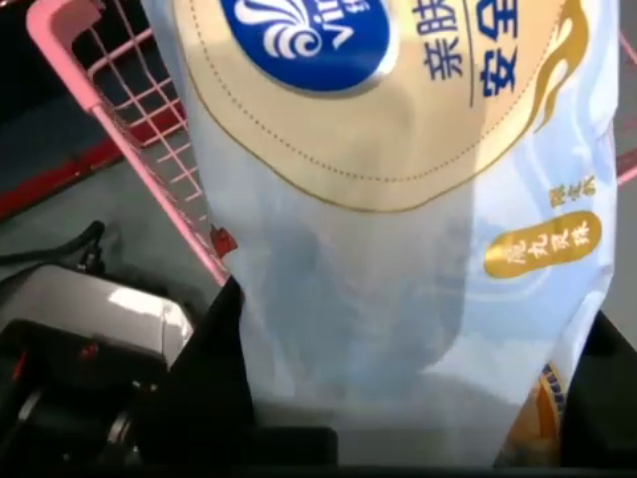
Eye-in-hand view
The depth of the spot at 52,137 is 91 cm.
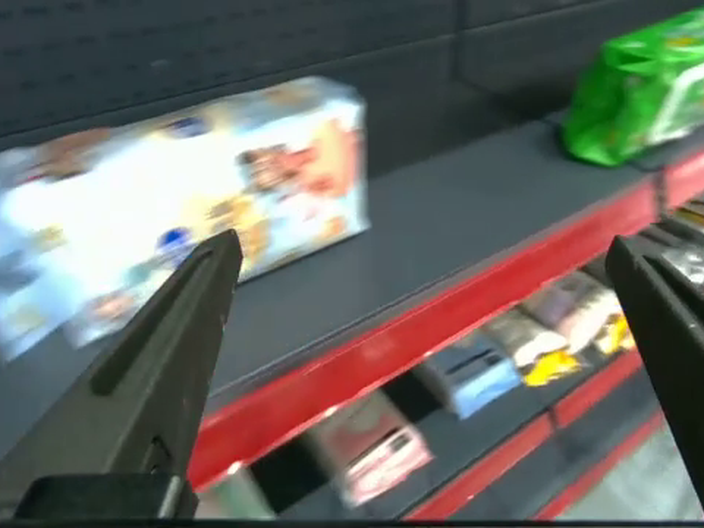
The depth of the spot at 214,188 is 31 cm.
